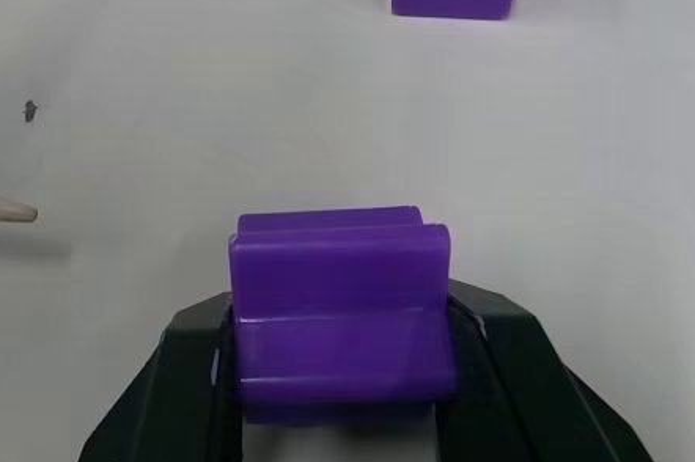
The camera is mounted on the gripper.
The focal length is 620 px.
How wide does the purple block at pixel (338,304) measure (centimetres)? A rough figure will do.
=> My estimate is 3 cm.
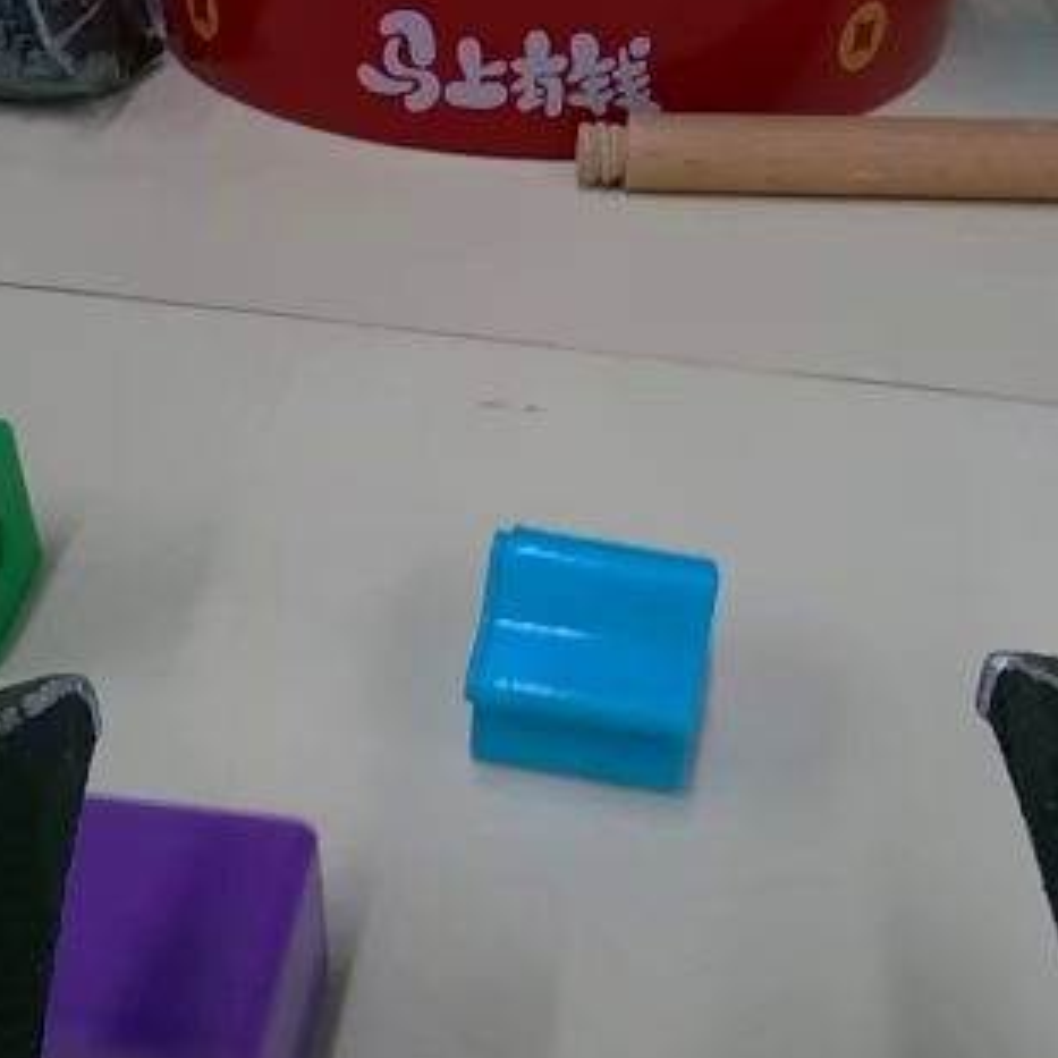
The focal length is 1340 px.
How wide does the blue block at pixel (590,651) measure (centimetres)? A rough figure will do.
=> My estimate is 3 cm.
